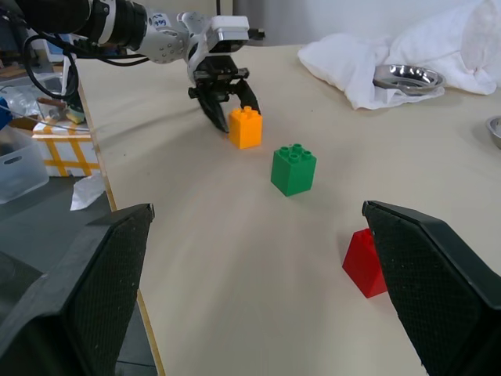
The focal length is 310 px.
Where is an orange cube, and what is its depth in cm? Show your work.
Location: (246, 121)
Edges: (245, 106), (245, 147)
Apparent size = 147 - 106 = 41 px
True size ≈ 5.1 cm
Depth = focal length × true size / apparent size = 310 × 5.1 / 41 = 38.6 cm
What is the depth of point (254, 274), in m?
0.238
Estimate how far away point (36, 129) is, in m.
1.499
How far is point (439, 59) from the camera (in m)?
0.640
